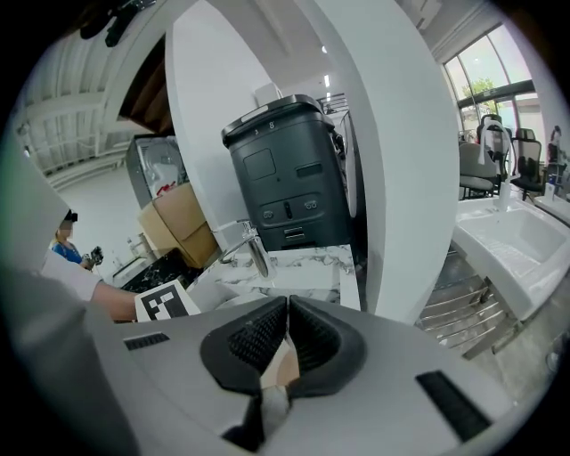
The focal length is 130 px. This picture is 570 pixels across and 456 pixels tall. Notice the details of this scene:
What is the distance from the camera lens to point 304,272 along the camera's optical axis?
347 mm

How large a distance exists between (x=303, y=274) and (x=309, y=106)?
674 millimetres

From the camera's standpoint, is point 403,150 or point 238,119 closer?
point 403,150

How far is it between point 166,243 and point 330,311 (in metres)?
1.015

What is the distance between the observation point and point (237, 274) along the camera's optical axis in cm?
42.2

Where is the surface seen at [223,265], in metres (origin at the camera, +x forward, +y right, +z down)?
(0.460, -0.235, 0.136)

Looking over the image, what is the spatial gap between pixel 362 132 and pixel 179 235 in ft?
3.059

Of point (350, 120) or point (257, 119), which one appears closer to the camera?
point (257, 119)

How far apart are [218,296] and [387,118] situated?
67.9 centimetres

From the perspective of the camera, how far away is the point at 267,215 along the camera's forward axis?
0.728 m

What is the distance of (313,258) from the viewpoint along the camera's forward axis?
35.1cm

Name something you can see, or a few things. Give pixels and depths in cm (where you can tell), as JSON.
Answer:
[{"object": "white pillar", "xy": [392, 133], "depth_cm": 19.7}, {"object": "dark bin", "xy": [286, 174], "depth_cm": 60.8}, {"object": "handle", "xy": [281, 367]}]

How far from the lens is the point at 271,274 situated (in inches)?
14.08

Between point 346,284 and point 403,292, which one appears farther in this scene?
point 403,292

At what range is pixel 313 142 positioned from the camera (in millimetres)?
534

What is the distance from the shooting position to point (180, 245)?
659 mm

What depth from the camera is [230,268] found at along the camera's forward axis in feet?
1.541

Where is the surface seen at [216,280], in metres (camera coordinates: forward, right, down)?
(0.419, -0.242, 0.180)
